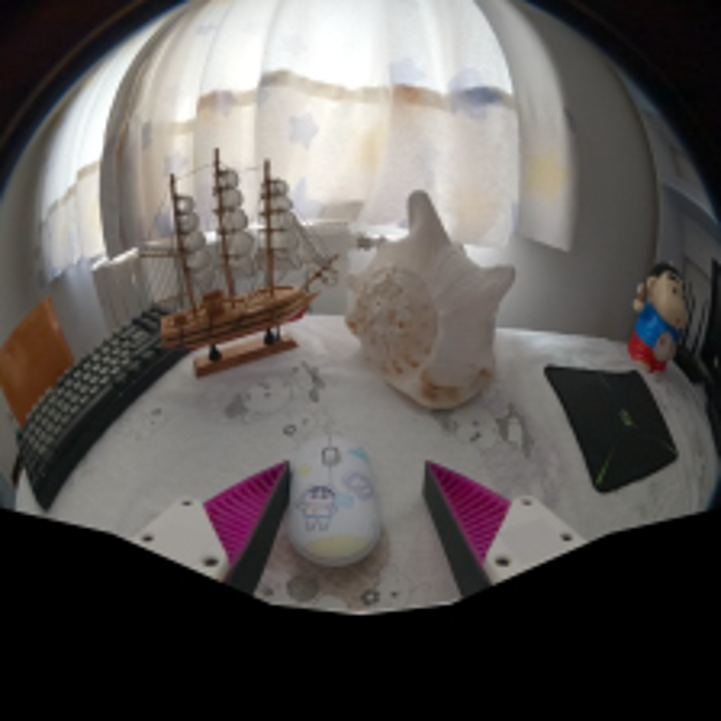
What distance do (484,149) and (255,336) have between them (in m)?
0.47

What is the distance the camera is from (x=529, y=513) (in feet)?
0.27

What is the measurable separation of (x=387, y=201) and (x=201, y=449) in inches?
19.14

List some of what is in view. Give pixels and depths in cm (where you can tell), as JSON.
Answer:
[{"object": "small figurine", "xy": [661, 317]}, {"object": "model sailing ship", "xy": [243, 265], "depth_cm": 25.9}, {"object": "large pale conch shell", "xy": [429, 310], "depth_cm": 24.8}, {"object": "white mouse", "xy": [333, 510]}, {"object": "dark keyboard", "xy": [91, 394]}, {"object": "black mouse mat", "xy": [609, 420]}]

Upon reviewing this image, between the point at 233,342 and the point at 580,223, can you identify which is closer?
the point at 233,342

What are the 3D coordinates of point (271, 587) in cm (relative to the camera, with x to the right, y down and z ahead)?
(-5.6, 14.3, 12.4)

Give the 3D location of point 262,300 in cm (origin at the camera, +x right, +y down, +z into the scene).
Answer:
(-11.0, -6.5, 29.6)

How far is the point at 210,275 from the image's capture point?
0.800ft

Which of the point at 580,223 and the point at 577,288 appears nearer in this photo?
the point at 580,223

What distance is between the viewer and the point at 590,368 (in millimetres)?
322

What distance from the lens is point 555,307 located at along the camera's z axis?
609 mm

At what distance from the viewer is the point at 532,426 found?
0.24 m

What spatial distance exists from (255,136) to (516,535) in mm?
618

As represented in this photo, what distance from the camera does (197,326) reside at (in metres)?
0.26

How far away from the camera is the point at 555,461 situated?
20.2cm

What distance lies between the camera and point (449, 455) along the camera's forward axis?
0.22 m

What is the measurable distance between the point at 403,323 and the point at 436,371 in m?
0.06

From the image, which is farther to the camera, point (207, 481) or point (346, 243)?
point (346, 243)
